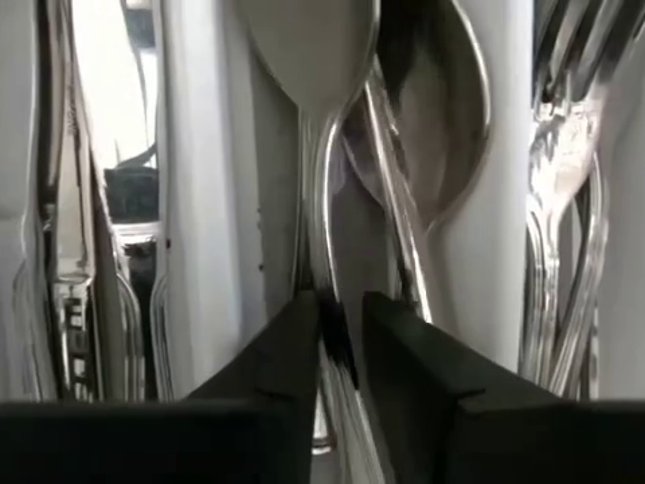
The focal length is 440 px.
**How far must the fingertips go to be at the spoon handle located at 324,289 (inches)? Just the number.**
0.6

